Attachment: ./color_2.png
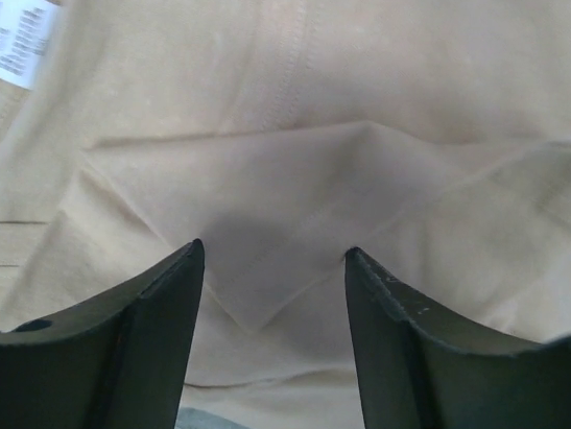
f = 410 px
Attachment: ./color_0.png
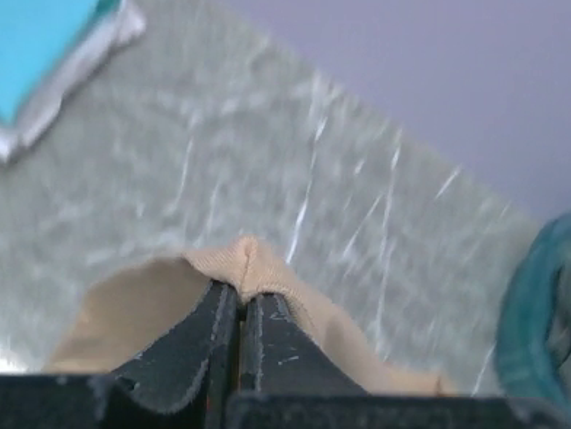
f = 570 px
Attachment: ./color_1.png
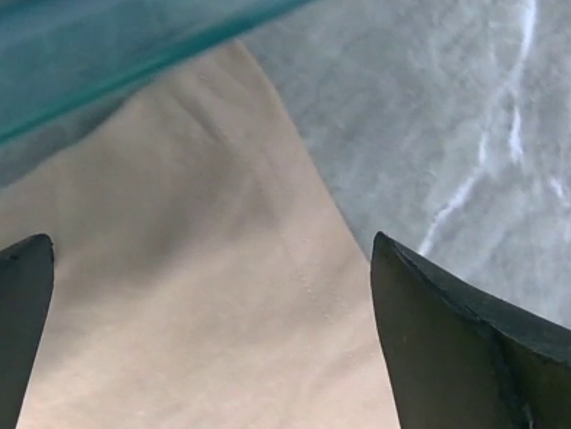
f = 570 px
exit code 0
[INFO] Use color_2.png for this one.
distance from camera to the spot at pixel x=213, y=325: 18 centimetres.
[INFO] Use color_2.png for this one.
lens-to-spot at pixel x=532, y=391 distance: 4 centimetres.
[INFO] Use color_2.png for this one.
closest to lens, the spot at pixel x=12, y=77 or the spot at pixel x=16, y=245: The spot at pixel x=12, y=77.
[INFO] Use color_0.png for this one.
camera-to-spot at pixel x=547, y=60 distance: 56 centimetres.
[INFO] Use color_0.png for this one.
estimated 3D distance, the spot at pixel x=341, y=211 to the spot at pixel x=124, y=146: 23 centimetres.
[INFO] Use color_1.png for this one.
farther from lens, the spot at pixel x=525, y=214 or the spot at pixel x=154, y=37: The spot at pixel x=525, y=214.
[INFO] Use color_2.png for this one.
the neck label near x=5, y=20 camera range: 14 centimetres.
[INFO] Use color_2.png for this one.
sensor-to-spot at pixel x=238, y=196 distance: 16 centimetres.
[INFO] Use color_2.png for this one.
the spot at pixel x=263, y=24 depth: 14 centimetres.
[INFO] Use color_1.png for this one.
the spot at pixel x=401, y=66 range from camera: 19 centimetres.
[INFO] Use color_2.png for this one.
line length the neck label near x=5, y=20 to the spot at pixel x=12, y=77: 2 centimetres.
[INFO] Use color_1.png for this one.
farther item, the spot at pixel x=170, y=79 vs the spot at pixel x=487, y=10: The spot at pixel x=487, y=10.
